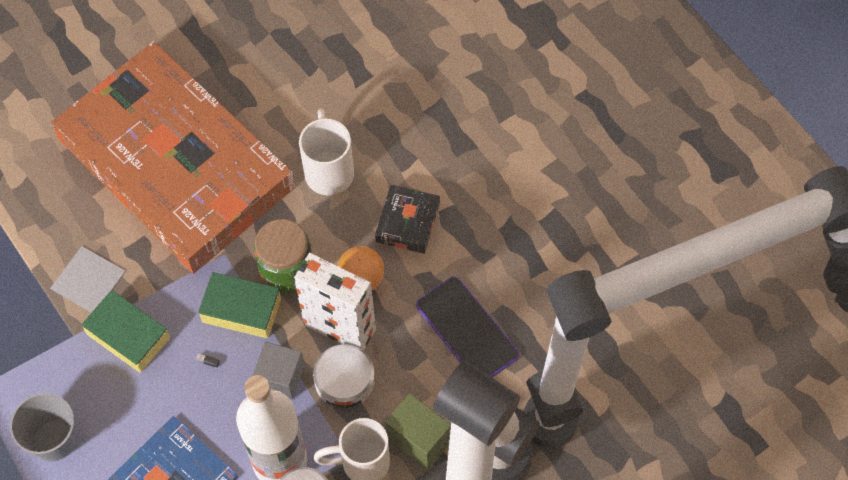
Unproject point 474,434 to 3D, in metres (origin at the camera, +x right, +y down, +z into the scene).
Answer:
(0.058, 0.222, 1.872)

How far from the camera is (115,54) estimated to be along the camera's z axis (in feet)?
8.33

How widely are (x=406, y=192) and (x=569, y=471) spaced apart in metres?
0.47

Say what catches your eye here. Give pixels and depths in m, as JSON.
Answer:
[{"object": "phone", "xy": [467, 327], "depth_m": 2.332}, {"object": "tile", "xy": [87, 279], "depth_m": 2.377}]

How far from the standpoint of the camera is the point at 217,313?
2.31m

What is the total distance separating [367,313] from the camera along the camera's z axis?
2.25 meters

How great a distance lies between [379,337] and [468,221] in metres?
0.22

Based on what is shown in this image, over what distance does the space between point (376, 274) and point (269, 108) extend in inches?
13.63

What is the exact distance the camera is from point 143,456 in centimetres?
225.7

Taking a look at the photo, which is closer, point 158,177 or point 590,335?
point 590,335

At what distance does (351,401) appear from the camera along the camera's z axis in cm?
226.6

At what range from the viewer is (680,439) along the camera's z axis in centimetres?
226.6

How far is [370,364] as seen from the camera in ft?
7.49

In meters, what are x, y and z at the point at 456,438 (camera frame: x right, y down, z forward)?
(0.038, 0.229, 1.894)

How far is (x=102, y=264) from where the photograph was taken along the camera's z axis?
2.39 metres

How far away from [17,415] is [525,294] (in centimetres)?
72.9

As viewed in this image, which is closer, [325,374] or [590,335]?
[590,335]

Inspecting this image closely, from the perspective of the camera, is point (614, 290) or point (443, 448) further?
point (443, 448)
